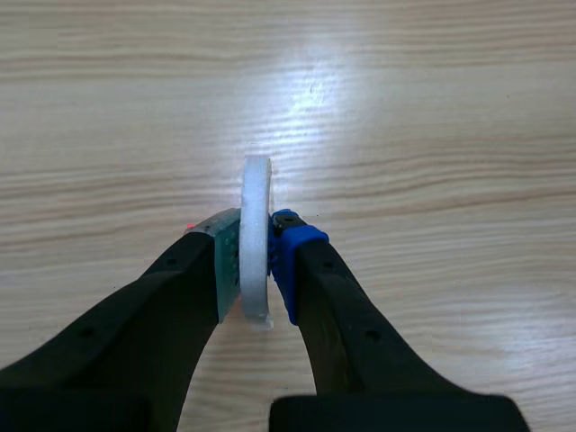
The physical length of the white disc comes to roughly 0.051 meters.
